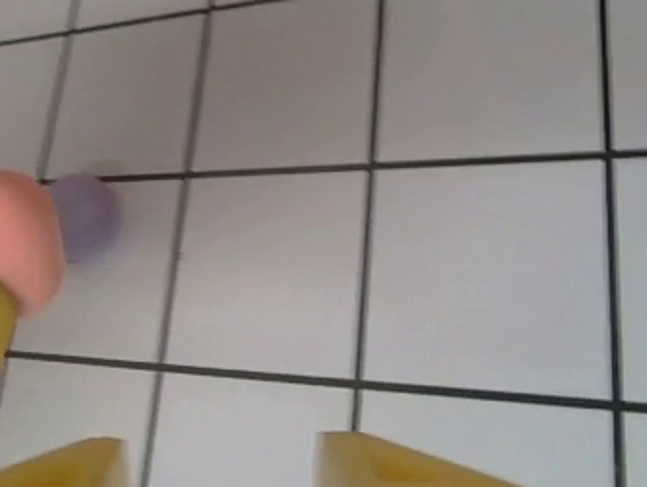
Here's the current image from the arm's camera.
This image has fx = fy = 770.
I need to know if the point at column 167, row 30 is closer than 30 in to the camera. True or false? True.
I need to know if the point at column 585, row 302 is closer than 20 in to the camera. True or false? True.
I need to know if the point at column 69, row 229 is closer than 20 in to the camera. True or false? True.
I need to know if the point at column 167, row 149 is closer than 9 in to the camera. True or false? False.
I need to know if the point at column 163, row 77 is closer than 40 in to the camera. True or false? True.
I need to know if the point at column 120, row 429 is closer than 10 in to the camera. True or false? False.
